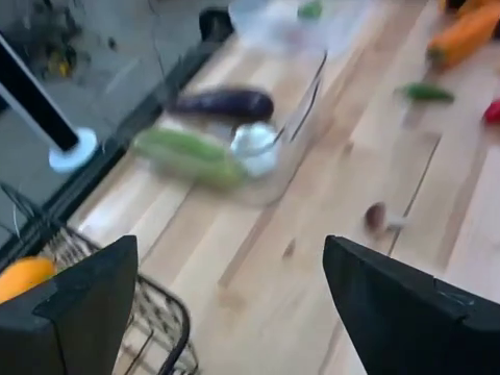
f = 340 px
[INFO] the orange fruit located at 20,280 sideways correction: left: 203 mm
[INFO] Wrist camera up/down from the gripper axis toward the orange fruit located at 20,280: down
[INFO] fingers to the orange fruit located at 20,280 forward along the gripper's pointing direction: 203 mm
